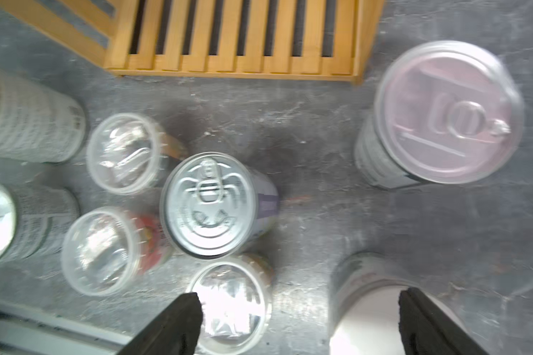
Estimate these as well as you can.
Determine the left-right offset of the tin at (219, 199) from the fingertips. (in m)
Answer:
left 0.062 meters
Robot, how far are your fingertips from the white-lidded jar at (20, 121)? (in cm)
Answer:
31.2 centimeters
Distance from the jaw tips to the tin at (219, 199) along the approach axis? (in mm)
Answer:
92 millimeters
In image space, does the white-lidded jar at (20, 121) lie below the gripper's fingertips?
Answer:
no
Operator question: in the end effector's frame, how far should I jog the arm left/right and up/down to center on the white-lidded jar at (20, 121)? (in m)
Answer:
left 0.267 meters, up 0.027 meters
